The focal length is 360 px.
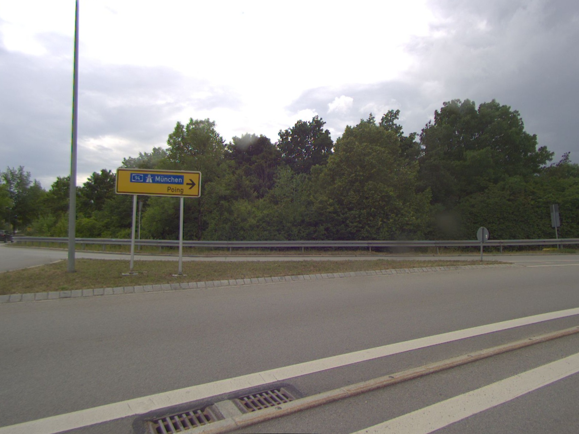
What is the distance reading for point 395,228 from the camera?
2155cm

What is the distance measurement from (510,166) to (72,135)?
34.7 metres

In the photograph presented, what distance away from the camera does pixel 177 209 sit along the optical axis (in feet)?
78.7

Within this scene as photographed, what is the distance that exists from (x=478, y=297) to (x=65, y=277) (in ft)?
30.0

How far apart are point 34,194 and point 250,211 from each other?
194ft

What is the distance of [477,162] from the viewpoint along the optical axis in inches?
1222

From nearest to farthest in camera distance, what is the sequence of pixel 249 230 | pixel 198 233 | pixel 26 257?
pixel 26 257 < pixel 249 230 < pixel 198 233

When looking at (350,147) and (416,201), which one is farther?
(350,147)

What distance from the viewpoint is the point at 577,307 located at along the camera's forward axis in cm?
660

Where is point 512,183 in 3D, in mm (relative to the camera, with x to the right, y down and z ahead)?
(17106, -2457, 27784)

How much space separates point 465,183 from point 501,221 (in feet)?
19.1

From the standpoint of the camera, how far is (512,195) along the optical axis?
27.9 m

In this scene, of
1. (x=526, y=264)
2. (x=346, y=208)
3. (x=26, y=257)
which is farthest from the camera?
(x=346, y=208)

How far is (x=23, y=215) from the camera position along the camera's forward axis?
213 ft

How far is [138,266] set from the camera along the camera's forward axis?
1111cm

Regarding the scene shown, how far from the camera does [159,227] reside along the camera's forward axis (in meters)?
25.0

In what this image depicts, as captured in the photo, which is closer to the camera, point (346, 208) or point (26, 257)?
point (26, 257)

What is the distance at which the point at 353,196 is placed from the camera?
872 inches

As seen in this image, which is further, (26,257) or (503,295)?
(26,257)

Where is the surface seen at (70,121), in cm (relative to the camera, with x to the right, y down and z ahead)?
(-586, -245, 942)

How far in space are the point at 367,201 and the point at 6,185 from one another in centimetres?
5858

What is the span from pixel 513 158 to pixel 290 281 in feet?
106

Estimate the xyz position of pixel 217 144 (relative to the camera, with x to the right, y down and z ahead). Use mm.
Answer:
(-5234, -5072, 25852)
